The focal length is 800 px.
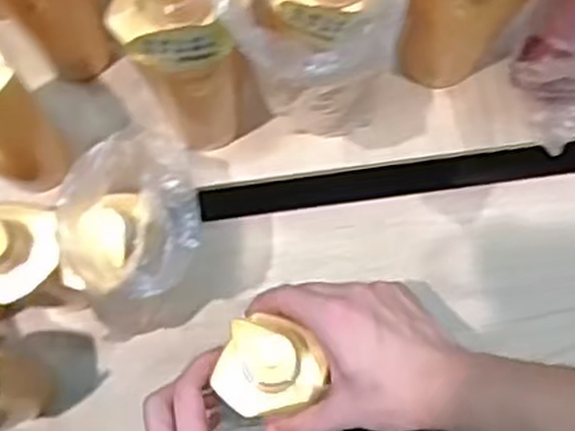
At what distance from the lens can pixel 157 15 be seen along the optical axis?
0.478 metres

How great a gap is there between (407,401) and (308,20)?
23.7 cm

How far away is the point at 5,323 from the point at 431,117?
1.458ft

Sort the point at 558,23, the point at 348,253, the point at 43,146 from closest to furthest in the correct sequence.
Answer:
the point at 558,23 < the point at 43,146 < the point at 348,253

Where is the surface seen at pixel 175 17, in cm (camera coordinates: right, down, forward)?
(-6.7, -11.8, 47.9)

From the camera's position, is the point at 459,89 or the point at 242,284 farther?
the point at 242,284

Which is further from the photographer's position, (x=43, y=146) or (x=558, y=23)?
(x=43, y=146)

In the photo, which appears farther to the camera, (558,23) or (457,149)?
(457,149)

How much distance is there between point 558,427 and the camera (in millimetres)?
424

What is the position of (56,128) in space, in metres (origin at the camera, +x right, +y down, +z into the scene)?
(-0.189, -0.071, 0.653)

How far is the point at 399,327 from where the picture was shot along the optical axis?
51.0 cm

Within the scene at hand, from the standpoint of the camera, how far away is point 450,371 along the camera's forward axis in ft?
1.629

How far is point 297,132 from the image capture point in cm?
67.1

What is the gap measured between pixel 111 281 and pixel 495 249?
0.404 m

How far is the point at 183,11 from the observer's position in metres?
0.477

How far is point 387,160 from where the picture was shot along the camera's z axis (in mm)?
662

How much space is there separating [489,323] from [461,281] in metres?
0.048

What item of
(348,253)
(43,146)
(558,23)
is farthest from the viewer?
(348,253)

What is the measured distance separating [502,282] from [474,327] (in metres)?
0.051

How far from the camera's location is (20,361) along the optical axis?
77.2cm

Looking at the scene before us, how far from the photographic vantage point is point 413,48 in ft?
2.171

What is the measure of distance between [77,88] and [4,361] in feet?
0.927

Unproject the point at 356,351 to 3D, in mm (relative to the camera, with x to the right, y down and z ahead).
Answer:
(43, 86, 507)
